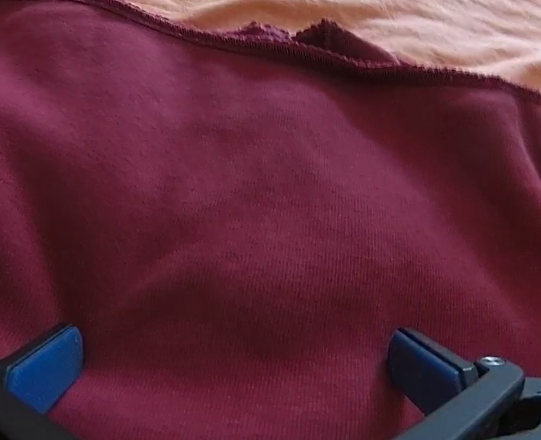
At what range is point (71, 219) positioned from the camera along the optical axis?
0.15m

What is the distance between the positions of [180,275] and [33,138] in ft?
0.26

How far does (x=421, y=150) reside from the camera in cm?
21.4

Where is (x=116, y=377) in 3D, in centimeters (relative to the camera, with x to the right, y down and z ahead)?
(-4.6, 4.8, 13.4)

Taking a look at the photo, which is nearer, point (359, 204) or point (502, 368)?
point (502, 368)

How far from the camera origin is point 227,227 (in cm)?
16.5

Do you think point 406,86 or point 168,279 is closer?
point 168,279

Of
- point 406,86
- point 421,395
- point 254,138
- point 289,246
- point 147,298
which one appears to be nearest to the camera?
point 421,395

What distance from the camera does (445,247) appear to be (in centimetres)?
18.5

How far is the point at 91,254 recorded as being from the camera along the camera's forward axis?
150 millimetres

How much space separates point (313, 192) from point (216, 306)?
0.06 metres

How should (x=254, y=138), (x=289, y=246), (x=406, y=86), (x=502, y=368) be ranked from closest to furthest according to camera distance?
(x=502, y=368) → (x=289, y=246) → (x=254, y=138) → (x=406, y=86)

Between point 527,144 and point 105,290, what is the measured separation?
0.675 ft

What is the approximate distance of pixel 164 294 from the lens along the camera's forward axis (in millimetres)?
146

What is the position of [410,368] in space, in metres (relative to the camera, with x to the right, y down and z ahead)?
(0.037, 0.038, 0.116)

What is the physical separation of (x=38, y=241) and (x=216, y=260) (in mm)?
61

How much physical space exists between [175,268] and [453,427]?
0.10m

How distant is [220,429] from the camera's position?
0.13 metres

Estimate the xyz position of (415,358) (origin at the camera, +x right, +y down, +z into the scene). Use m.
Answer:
(0.037, 0.035, 0.114)

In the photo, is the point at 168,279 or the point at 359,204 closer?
the point at 168,279

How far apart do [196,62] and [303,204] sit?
0.09m

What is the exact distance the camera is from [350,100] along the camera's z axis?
0.746 ft

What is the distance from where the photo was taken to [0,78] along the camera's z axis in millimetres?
175
